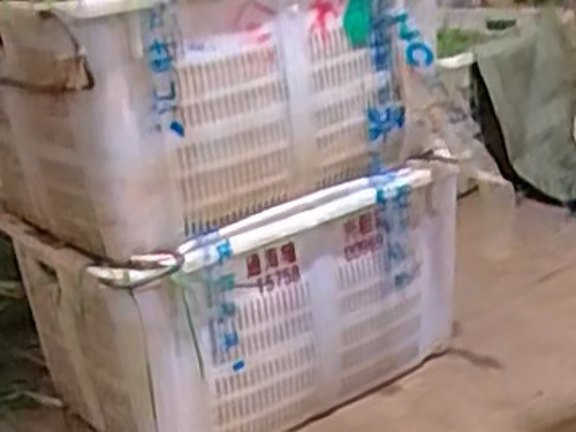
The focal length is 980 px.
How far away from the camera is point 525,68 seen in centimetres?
243.6

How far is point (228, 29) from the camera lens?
1.238 metres

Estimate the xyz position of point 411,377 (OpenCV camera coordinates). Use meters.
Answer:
(0.208, 0.273, 1.674)

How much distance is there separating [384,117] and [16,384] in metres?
0.810

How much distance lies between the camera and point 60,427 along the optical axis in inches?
63.09

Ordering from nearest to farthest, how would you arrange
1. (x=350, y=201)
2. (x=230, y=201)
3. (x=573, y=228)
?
(x=230, y=201) → (x=350, y=201) → (x=573, y=228)

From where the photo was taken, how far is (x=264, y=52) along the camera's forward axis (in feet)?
4.198

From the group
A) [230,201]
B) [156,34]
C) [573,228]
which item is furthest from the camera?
[573,228]

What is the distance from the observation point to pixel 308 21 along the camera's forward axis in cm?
131.3

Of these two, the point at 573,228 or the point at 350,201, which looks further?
the point at 573,228

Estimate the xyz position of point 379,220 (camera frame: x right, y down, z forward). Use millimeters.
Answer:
(137, 7, 1494)

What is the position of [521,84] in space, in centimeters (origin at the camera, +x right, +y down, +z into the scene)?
(56.5, -31.7, 242.4)

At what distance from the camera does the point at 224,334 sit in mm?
1383

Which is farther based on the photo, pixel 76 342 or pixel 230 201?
pixel 76 342

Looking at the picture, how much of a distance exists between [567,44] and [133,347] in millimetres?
1698

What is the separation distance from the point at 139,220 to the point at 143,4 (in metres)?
0.289

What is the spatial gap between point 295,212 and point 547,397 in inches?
20.80

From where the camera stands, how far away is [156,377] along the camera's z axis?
1.417 m

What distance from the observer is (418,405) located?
159.2cm

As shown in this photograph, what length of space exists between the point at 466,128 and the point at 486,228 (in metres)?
0.192

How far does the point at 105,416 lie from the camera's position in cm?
153.8

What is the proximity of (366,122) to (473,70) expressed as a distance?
3.131 feet

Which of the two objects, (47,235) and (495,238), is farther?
(495,238)
